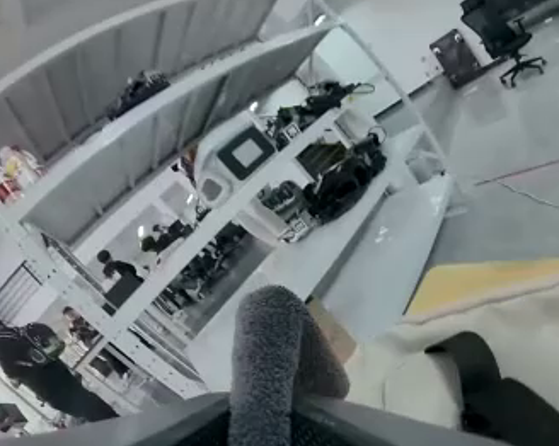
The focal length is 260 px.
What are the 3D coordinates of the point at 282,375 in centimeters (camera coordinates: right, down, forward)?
(0.1, 5.3, 8.0)

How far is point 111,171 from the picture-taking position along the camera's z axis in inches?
35.27

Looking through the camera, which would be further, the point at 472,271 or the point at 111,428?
the point at 472,271

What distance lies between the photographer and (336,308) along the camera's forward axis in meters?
1.410

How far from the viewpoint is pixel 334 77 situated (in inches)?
76.32

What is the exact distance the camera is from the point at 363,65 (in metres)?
4.609

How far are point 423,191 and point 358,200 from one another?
0.967 m

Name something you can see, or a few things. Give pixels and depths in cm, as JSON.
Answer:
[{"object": "dark grey fleecy cloth", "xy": [270, 354], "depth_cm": 8.4}]

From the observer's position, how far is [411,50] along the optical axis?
156.68 inches

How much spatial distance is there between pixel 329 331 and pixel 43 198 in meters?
1.091

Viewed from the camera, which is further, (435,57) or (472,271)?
(435,57)

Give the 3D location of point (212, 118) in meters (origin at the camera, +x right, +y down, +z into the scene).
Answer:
(-0.359, -0.581, 1.367)

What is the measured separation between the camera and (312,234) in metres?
1.229

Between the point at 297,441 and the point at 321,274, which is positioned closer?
the point at 297,441

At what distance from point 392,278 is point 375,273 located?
144mm

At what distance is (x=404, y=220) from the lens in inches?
66.48

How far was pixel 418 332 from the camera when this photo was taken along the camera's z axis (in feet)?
0.559

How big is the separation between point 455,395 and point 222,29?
1918 millimetres
